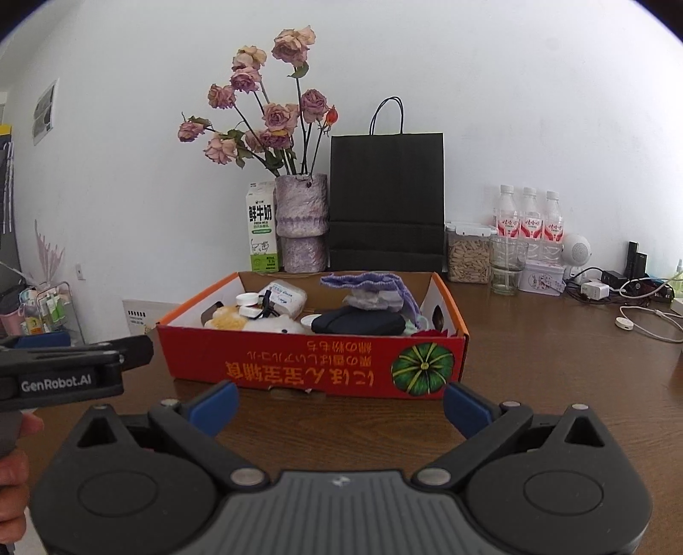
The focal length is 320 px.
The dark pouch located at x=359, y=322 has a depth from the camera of 33.0cm.
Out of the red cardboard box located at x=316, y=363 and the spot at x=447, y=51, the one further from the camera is the spot at x=447, y=51.
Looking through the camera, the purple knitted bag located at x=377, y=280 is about 32.2cm away.
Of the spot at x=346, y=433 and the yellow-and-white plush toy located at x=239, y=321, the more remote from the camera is the yellow-and-white plush toy located at x=239, y=321.
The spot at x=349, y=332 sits 32.3cm from the camera.
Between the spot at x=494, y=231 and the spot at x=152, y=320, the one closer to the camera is the spot at x=494, y=231.
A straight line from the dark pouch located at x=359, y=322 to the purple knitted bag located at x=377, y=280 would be 4.8cm long.
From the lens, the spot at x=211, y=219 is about 91.2cm away.
